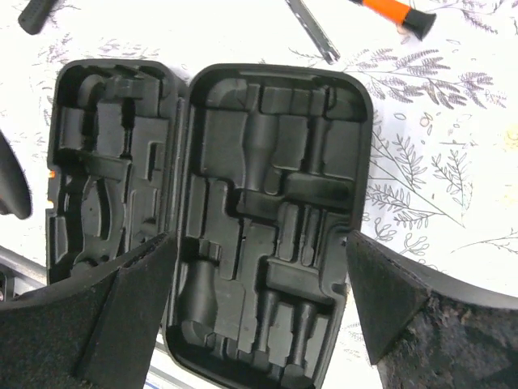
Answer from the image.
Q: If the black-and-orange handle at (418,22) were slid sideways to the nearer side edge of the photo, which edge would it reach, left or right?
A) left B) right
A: B) right
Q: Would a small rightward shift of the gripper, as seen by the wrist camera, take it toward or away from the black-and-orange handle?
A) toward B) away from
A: A) toward
